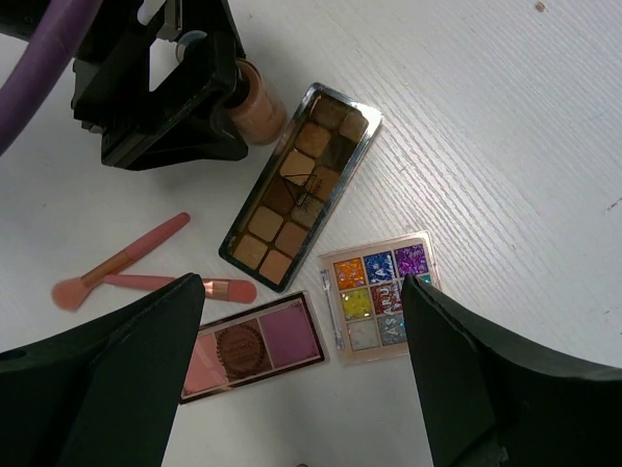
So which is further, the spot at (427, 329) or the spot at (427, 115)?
spot at (427, 115)

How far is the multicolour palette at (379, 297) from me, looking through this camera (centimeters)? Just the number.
25

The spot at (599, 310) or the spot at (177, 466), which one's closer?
spot at (599, 310)

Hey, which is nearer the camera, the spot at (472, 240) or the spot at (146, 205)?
spot at (472, 240)

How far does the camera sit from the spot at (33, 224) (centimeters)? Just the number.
31

